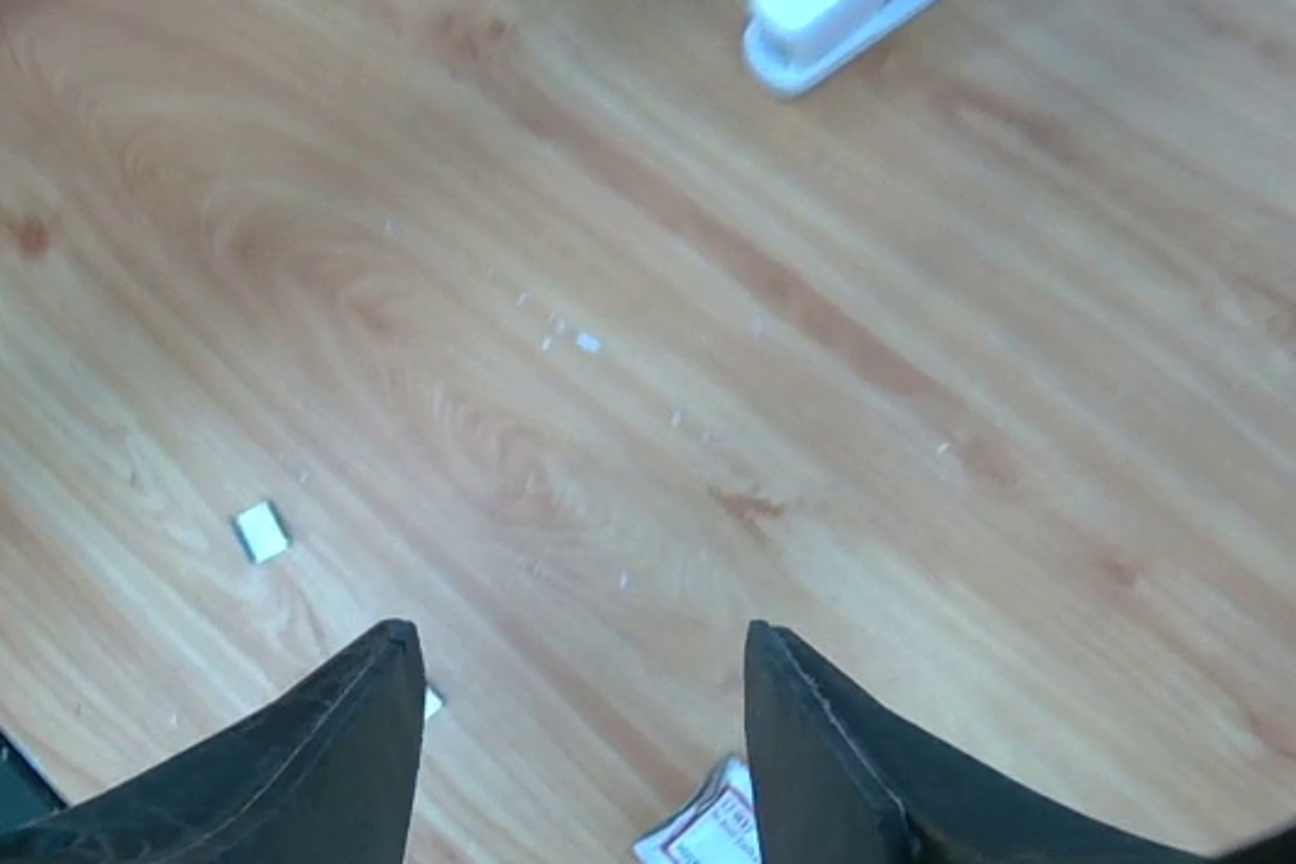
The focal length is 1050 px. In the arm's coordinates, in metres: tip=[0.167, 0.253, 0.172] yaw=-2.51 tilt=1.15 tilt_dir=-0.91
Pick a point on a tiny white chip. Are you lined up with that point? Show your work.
Tiny white chip: pixel (259, 528)
Going straight down, the gripper lands at: (601, 734)
Gap right in the picture ≈ -0.107 m
Gap up in the picture ≈ 0.064 m
Picture right, in the arm's axes = (cos(yaw), sin(yaw)) = (cos(-2.51), sin(-2.51)) = (-0.807, -0.590)
Picture up, in the arm's axes = (-sin(yaw), cos(yaw)) = (0.590, -0.807)
Move = gap right · picture right + gap up · picture up = -0.107 · (-0.807, -0.590) + 0.064 · (0.590, -0.807) = (0.124, 0.011) m
Target = tip + move = (0.167, 0.253) + (0.124, 0.011) = (0.291, 0.264) m
Distance to move = √(0.124² + 0.011²) = 0.124 m
Lined up (within 0.02 m)? 0.124 ≥ 0.02, so no
